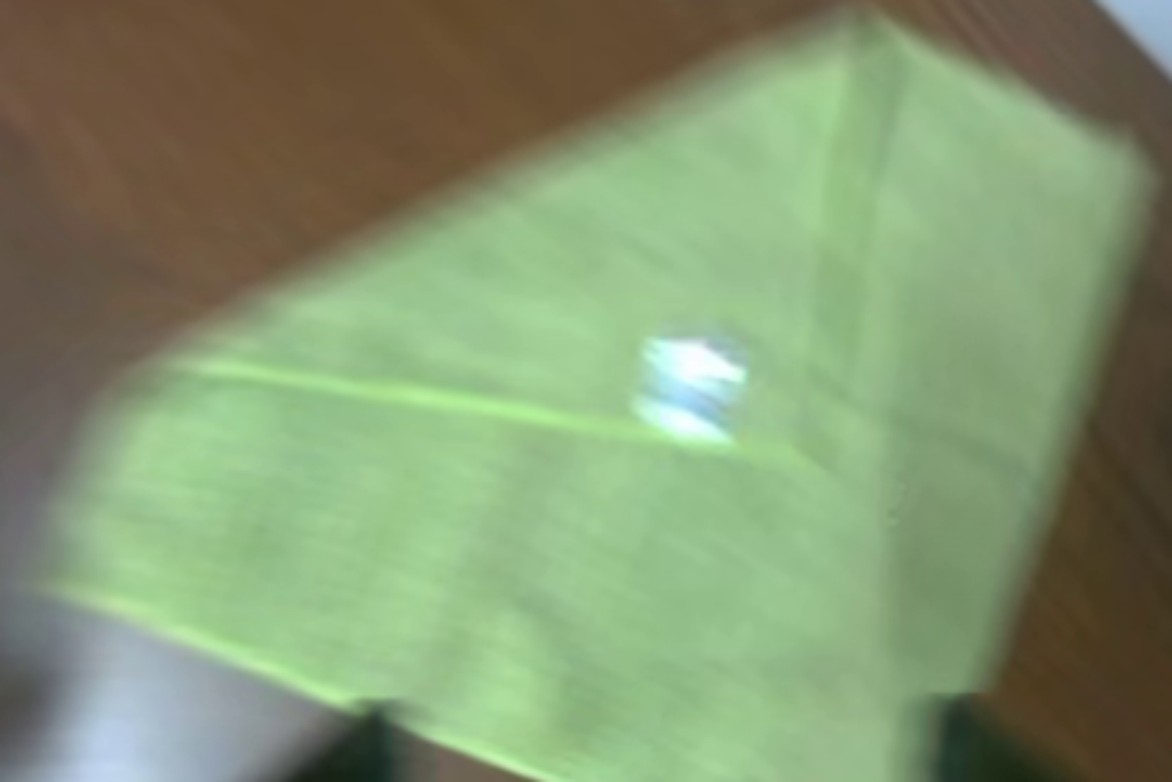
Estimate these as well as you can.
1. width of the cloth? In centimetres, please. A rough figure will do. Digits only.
27
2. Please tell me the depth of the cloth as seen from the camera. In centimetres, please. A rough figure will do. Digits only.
30
